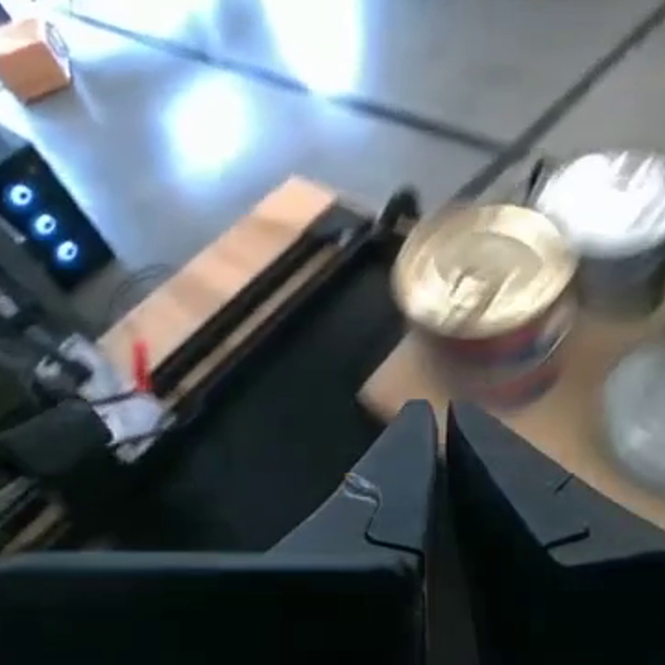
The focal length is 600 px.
the gold-lidded can at (488, 281) aperture needed: 9 cm
